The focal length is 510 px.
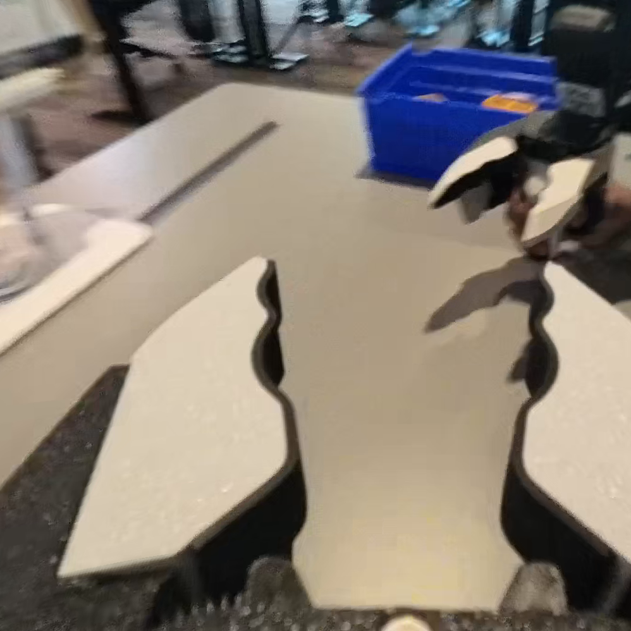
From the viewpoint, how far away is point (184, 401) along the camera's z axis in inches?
3.46

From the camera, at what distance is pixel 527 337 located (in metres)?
0.405

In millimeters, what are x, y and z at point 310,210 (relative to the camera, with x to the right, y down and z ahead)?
(1, -120, 588)

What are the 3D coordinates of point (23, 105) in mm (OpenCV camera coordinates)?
(-229, -173, 465)

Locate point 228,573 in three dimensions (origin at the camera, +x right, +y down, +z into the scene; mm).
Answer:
(-10, 33, 70)

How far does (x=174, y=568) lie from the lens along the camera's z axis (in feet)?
0.214

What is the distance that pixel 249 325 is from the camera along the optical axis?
0.340ft

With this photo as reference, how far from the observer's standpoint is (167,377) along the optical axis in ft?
0.306

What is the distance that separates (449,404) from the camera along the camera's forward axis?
0.366 metres

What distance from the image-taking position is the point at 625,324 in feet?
0.303

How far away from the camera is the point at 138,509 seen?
72 millimetres

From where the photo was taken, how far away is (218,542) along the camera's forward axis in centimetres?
6.7
